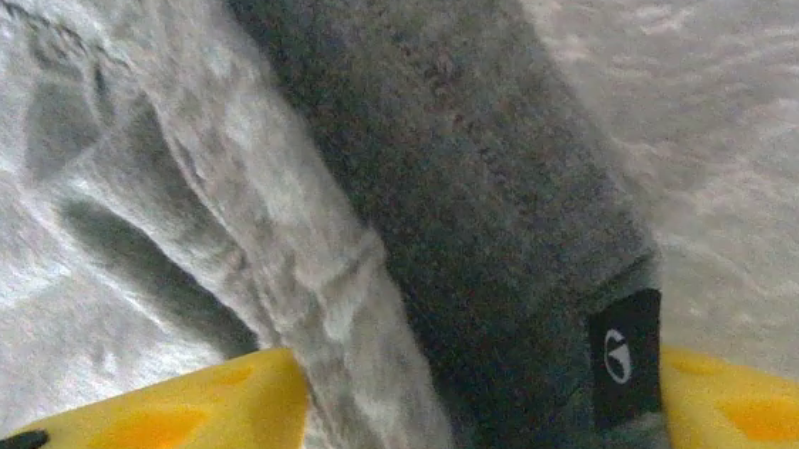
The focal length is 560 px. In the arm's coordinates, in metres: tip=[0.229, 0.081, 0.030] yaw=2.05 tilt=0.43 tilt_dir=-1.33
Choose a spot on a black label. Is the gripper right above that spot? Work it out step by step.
Black label: pixel (623, 338)
Spot straight below the gripper: (485, 331)
Error right in the image ≈ 0.024 m
Error up in the image ≈ 0.005 m
Image right, in the arm's axes = (cos(yaw), sin(yaw)) = (cos(2.05), sin(2.05)) = (-0.461, 0.887)
Image up, in the arm's axes = (-sin(yaw), cos(yaw)) = (-0.887, -0.461)
Move = error right × image right + error up × image up = 0.024 × (-0.461, 0.887) + 0.005 × (-0.887, -0.461) = (-0.015, 0.019) m
New position = tip + move = (0.229, 0.081) + (-0.015, 0.019) = (0.214, 0.100) m
Length of the move = √((-0.015)² + 0.019²) = 0.024 m
Lined up (within 0.02 m)? 0.024 ≥ 0.02, so no
